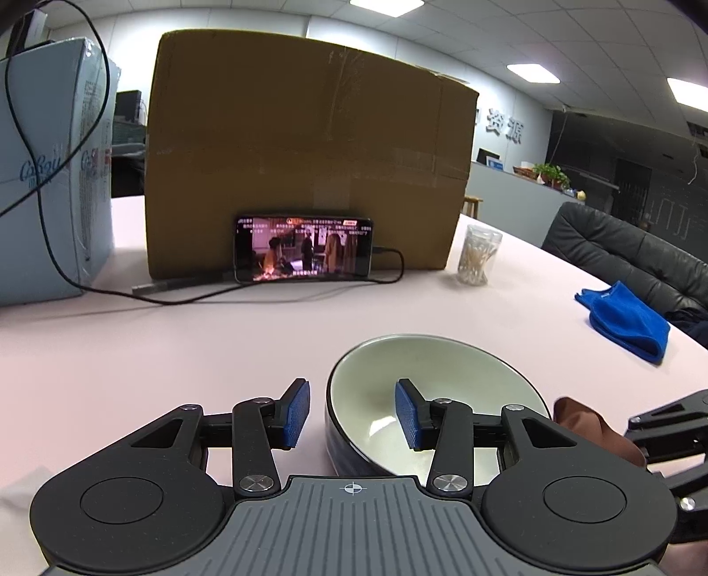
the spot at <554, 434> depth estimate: 7.4 cm.
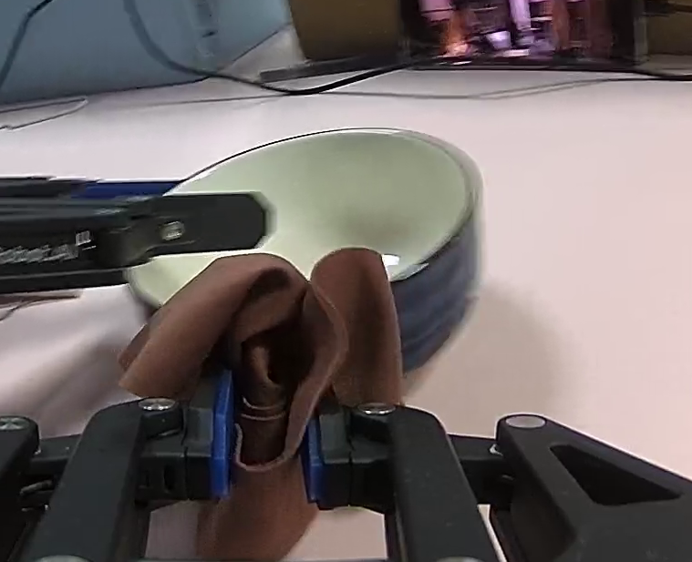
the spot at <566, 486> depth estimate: 7.6 cm.
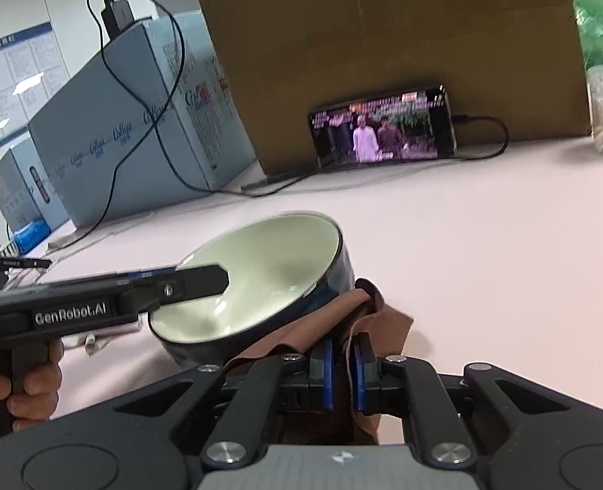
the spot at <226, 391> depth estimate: 8.5 cm.
